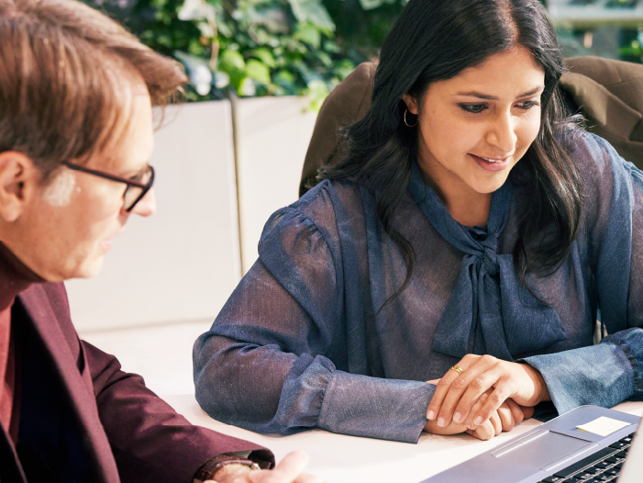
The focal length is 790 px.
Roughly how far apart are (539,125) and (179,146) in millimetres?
2098

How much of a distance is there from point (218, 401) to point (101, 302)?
2.26 meters

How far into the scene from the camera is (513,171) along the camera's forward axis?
4.89ft

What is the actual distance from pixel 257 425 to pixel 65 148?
1.99ft

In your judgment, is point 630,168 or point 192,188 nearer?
point 630,168

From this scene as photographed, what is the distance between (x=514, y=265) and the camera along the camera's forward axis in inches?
54.7

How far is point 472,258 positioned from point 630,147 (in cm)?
63

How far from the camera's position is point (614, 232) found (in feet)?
4.61

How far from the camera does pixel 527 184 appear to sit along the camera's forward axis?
4.84 ft

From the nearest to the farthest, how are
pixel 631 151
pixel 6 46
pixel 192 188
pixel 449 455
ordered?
pixel 6 46 < pixel 449 455 < pixel 631 151 < pixel 192 188

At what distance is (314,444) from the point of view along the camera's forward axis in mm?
1120

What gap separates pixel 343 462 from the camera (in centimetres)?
105

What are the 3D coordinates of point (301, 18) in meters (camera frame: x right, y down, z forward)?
(-0.09, -1.00, 3.56)

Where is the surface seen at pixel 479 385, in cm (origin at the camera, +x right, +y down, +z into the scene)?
(23, 21, 113)

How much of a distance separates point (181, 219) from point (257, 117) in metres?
0.54

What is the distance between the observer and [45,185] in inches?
28.9

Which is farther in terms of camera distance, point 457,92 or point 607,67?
point 607,67

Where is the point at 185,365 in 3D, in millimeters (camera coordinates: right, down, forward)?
(-516, 469, 3029)

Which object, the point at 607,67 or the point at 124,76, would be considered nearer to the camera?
the point at 124,76

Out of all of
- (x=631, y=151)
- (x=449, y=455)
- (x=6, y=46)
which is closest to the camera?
(x=6, y=46)

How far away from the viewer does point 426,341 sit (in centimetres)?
141

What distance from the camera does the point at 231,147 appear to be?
11.0 ft

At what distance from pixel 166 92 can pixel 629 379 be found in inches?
33.2
